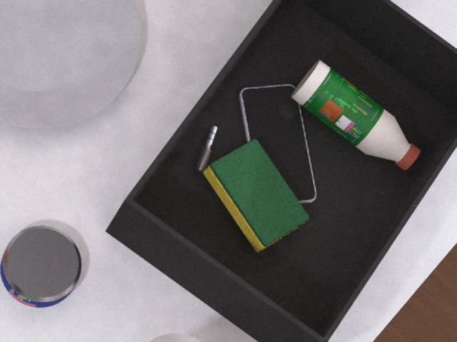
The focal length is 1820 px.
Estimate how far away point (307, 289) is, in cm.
204.4
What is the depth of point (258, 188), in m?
2.029
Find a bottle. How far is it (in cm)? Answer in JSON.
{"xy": [354, 115], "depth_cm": 206.3}
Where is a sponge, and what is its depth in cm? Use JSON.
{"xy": [255, 195], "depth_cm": 202.4}
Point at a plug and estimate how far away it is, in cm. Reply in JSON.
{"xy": [206, 152], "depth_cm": 205.4}
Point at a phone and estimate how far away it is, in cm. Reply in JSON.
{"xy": [280, 135], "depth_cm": 208.5}
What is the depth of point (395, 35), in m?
2.090
